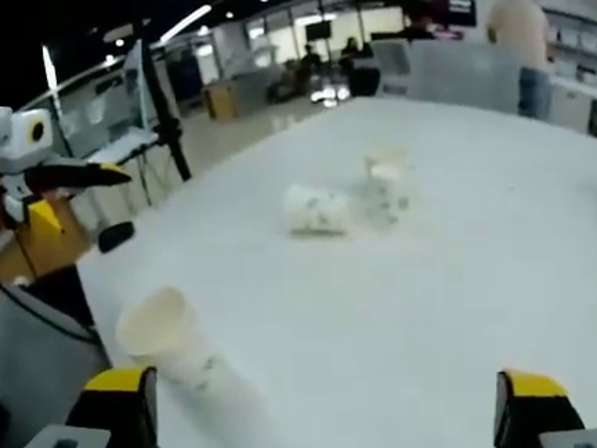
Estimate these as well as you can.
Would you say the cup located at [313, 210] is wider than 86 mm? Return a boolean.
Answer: False
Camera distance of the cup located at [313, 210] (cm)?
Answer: 38.8 cm
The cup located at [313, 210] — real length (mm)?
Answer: 92 mm
